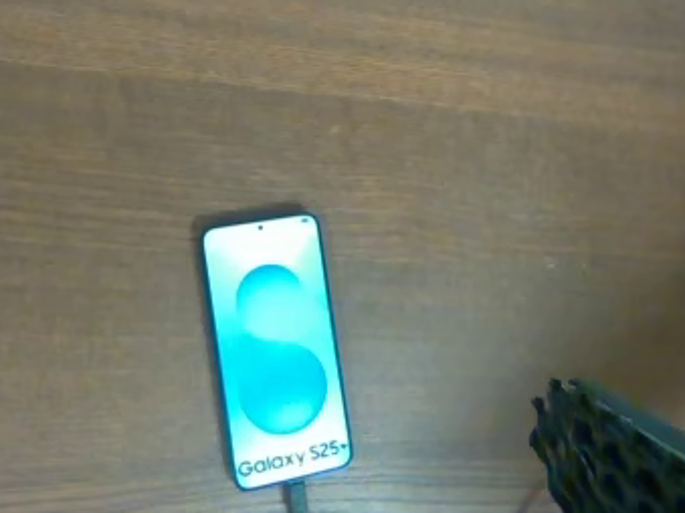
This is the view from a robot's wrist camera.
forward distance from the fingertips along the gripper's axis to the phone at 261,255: 27 centimetres.
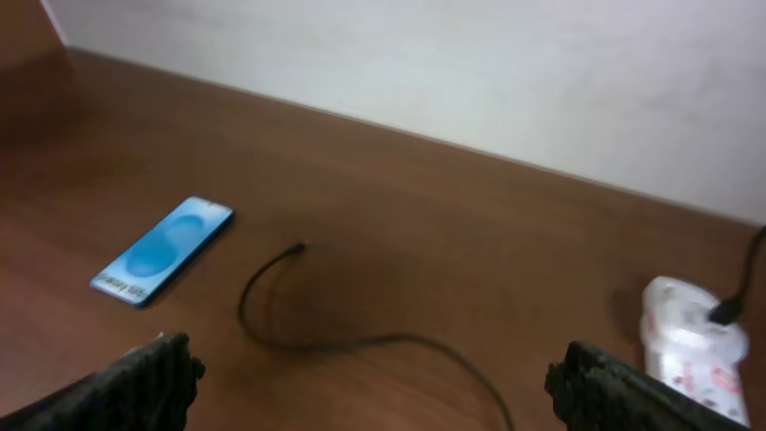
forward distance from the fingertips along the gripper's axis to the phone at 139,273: 29 centimetres.
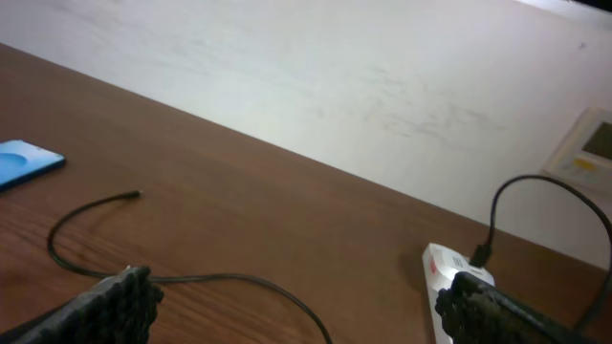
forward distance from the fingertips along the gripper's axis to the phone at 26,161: 27 centimetres.
